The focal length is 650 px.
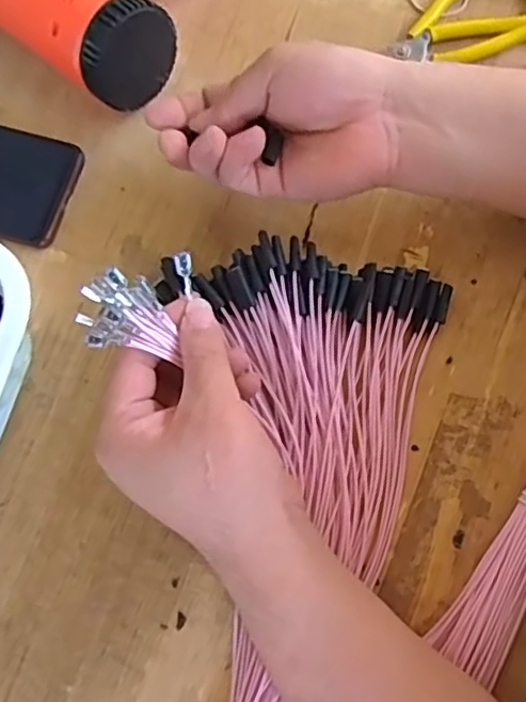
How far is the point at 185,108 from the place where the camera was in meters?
0.410

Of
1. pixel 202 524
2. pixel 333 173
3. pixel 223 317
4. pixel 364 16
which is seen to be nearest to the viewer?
pixel 202 524

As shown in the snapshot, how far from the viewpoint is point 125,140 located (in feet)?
1.570

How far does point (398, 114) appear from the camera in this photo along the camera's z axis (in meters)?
0.356

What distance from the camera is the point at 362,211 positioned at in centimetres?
44.7

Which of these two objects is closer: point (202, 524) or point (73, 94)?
point (202, 524)

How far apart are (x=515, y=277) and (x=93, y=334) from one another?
268 mm

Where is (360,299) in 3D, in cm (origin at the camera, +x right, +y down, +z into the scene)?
(6.2, -3.2, 40.6)

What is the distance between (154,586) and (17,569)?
0.278 feet

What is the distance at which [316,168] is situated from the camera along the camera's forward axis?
1.230ft

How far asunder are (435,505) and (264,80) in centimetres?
26.4

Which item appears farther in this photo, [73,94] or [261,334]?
[73,94]

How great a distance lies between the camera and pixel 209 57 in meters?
0.497

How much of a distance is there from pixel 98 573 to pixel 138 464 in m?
0.130

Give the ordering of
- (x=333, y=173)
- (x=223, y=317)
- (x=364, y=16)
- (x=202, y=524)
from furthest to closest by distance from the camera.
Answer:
1. (x=364, y=16)
2. (x=223, y=317)
3. (x=333, y=173)
4. (x=202, y=524)

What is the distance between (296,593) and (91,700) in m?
0.172

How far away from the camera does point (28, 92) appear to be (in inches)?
19.85

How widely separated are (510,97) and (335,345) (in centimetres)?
17.0

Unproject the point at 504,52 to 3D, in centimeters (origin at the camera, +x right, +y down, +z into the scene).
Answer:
(17.2, -21.0, 45.6)

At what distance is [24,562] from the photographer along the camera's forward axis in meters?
0.411

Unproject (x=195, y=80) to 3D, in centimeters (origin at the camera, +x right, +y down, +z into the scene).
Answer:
(-4.5, -19.2, 49.1)

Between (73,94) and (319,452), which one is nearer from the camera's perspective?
(319,452)

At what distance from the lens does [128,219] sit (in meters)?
0.470
